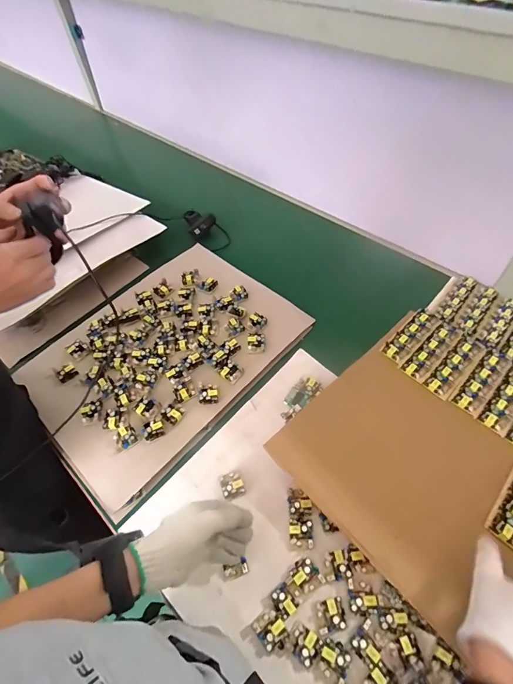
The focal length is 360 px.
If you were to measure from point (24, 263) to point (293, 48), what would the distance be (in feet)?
5.149

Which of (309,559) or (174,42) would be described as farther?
(174,42)

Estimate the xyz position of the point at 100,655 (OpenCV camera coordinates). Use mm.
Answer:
(-101, 203, 232)

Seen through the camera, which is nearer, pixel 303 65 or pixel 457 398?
pixel 457 398

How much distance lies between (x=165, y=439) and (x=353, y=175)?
181.2 cm

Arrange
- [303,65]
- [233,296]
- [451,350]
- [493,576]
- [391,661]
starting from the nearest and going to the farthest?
[493,576] → [391,661] → [451,350] → [233,296] → [303,65]

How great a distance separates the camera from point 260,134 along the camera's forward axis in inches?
68.98

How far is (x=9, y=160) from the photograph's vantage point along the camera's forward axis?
3.151ft

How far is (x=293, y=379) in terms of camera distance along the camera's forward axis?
634 mm

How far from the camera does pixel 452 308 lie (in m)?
0.706

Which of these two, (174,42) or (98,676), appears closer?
(98,676)

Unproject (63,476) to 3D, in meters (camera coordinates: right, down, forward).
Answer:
(-0.313, 0.218, 0.580)

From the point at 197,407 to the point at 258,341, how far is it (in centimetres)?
16.4

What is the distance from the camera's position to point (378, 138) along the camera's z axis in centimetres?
174.7

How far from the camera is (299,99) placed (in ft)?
5.422

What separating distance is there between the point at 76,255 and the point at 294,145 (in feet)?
5.005

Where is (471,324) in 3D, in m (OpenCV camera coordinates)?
(0.411, -0.034, 0.684)

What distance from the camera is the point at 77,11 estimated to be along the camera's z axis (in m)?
1.033

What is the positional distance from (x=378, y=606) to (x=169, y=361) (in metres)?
0.478

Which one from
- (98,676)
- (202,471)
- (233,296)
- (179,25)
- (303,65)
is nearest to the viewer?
(98,676)

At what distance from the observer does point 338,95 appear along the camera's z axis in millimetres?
1658

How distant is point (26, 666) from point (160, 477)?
36.2 cm

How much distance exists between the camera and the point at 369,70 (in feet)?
5.120
